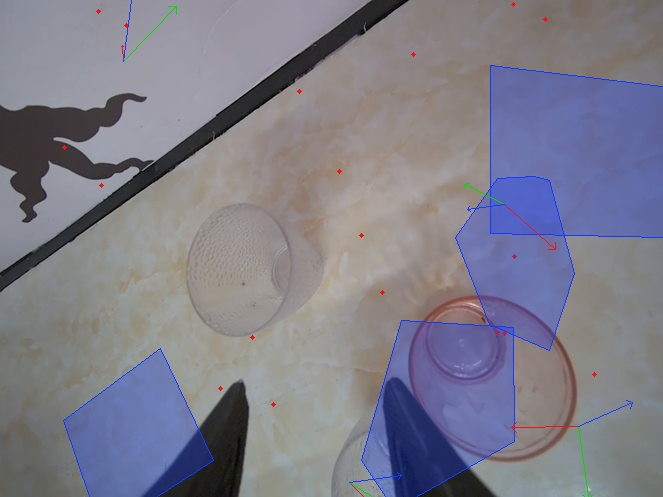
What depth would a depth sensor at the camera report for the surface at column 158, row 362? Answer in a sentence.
I'd estimate 29.8 centimetres.
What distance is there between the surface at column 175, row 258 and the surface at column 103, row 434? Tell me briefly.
About 20.6 centimetres.
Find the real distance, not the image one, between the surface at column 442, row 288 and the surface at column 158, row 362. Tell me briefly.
Somewhere around 29.8 centimetres.
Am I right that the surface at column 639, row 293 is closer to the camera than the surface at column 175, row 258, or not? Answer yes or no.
Yes
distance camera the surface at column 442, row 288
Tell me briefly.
22.8 centimetres, roughly.
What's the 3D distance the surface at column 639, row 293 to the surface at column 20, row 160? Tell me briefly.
About 56.4 centimetres apart.
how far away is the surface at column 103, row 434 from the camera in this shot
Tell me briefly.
Roughly 31.1 centimetres.
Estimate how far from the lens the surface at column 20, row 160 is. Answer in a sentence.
I'd say 28.3 centimetres.
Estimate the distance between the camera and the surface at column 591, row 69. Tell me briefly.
Close to 21.2 centimetres.
